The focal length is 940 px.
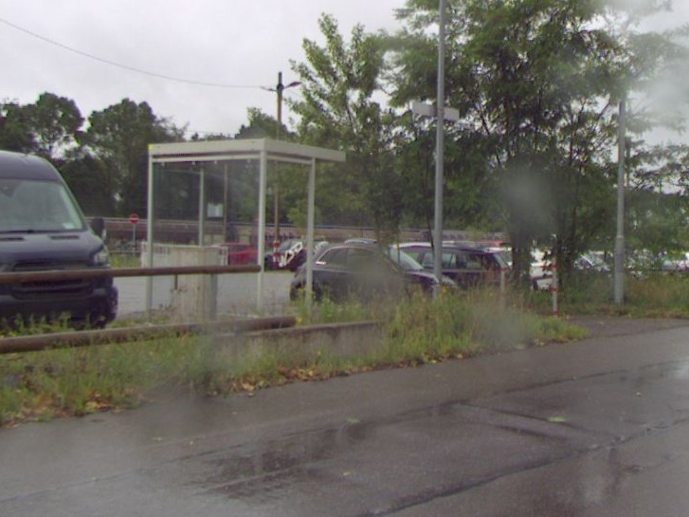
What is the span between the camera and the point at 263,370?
7.84 m

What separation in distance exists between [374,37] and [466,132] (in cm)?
241

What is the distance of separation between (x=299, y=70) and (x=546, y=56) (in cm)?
457

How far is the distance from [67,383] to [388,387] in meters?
3.14

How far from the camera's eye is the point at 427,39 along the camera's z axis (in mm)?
17723

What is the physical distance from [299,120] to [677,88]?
7.85 m

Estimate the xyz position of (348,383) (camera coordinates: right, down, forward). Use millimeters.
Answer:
(45, 1040, 8155)

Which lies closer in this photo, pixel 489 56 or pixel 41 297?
pixel 41 297

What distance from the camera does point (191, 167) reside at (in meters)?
14.6

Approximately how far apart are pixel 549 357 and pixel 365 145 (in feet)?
28.1

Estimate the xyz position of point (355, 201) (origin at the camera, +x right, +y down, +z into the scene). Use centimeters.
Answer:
(25, -110, 1885)

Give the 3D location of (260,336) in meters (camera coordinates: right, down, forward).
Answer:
(-0.75, 0.67, 8.51)

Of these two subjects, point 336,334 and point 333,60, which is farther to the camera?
point 333,60

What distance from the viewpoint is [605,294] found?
1603cm

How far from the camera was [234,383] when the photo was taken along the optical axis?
756 centimetres

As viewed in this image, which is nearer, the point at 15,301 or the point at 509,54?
the point at 15,301

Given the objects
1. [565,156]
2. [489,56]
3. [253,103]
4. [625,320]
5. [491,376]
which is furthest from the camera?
[565,156]

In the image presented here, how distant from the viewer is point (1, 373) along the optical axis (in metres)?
7.56

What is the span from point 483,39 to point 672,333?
244 inches

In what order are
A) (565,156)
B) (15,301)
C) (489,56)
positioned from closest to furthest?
(15,301) → (489,56) → (565,156)

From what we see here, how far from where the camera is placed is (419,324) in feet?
31.4

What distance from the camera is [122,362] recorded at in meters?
7.11

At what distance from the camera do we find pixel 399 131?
17.4 metres
